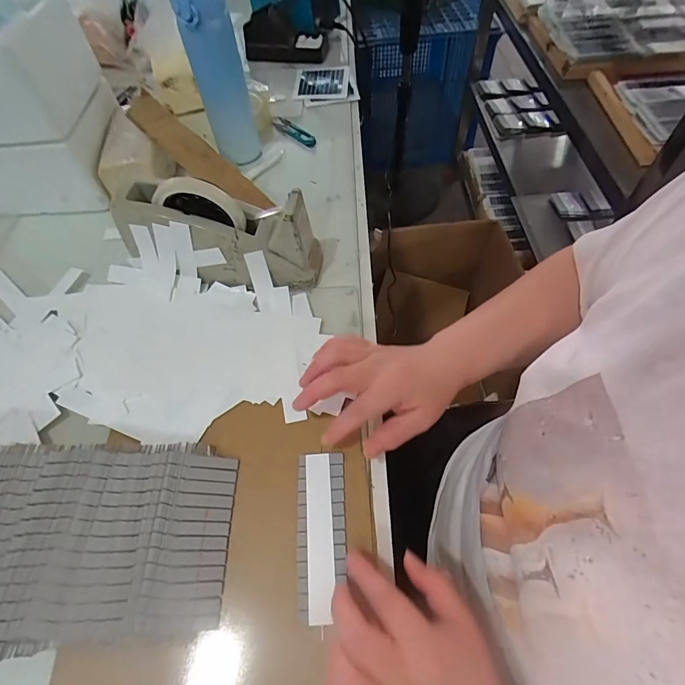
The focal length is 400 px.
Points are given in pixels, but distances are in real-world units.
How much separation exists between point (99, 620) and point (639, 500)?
1.165 feet

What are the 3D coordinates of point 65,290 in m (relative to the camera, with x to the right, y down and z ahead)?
(-0.332, -0.063, 0.479)

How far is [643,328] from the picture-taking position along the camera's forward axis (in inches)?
9.36

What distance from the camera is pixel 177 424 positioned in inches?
15.11

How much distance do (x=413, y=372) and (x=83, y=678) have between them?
0.32 metres

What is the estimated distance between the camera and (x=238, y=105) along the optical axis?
0.57m

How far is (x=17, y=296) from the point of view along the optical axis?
0.48 meters

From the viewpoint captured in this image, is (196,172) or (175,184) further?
(196,172)

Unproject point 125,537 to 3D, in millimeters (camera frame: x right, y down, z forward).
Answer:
(-167, 150, 308)

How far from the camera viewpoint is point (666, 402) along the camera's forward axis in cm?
21.7

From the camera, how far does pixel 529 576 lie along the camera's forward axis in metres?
0.26

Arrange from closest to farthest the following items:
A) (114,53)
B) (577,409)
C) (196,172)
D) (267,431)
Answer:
1. (577,409)
2. (267,431)
3. (196,172)
4. (114,53)

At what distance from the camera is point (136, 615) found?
0.29m

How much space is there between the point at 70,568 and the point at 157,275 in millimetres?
301

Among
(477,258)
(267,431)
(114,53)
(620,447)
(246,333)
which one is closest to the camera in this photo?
(620,447)

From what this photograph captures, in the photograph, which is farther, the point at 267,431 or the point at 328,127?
the point at 328,127

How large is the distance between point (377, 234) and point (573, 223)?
2.440 ft

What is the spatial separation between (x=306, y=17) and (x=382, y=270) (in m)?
0.51

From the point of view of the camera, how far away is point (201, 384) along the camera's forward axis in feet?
1.33

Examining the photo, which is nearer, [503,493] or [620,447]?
[620,447]

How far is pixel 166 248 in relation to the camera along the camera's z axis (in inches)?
17.47

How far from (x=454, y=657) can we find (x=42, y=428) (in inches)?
15.89

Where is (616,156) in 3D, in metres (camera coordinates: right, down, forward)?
(0.583, -0.396, 0.851)
